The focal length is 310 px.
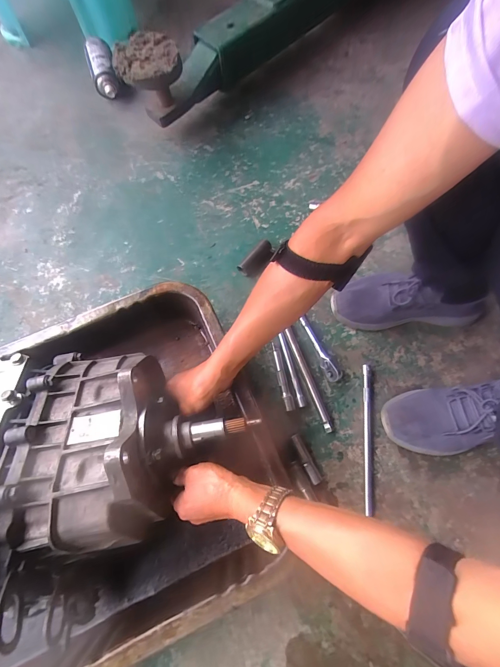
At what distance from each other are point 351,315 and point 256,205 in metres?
0.32

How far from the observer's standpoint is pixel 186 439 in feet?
1.34

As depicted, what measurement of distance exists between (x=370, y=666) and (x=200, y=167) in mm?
921

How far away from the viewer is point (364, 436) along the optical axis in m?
0.53

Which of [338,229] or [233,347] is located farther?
[233,347]

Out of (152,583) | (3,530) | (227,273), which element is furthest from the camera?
(227,273)

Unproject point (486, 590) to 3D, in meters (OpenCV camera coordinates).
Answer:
(0.148, 0.161, 0.196)

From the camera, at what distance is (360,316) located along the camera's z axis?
0.55 m

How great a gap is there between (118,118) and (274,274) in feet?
2.24

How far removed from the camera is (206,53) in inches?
25.76

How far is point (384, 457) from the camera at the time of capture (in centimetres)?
51.6

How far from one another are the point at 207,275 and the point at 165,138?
369mm

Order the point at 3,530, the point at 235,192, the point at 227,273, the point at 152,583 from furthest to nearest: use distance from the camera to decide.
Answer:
the point at 235,192 → the point at 227,273 → the point at 152,583 → the point at 3,530

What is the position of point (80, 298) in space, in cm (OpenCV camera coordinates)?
(-32.8, -6.7, 60.3)

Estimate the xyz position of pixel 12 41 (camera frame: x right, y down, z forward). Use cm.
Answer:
(-59.1, -72.6, 77.6)

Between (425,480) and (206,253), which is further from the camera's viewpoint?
(206,253)

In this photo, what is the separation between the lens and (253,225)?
2.164 feet

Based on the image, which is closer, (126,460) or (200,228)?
(126,460)

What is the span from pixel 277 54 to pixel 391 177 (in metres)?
0.72

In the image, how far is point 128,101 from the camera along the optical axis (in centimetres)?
75.0

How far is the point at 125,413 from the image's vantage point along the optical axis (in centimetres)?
37.5

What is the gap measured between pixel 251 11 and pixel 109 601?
108.3 centimetres

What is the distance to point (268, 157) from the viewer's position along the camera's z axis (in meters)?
0.71
